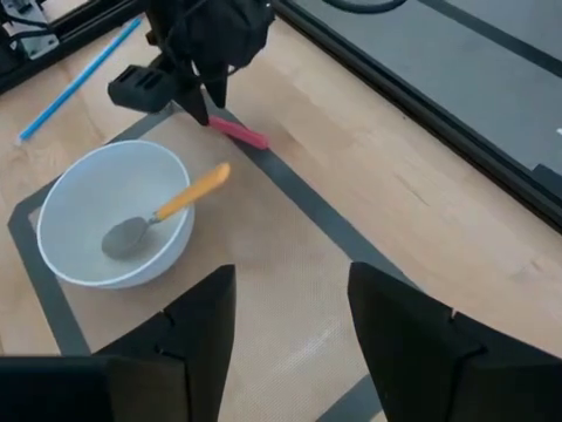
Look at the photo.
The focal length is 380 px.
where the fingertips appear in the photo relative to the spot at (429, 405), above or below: above
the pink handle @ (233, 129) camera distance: 441 mm
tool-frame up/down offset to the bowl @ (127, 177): 50 mm down
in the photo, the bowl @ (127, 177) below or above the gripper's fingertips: above
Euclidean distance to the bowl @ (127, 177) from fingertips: 331 mm
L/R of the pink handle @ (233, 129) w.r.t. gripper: left
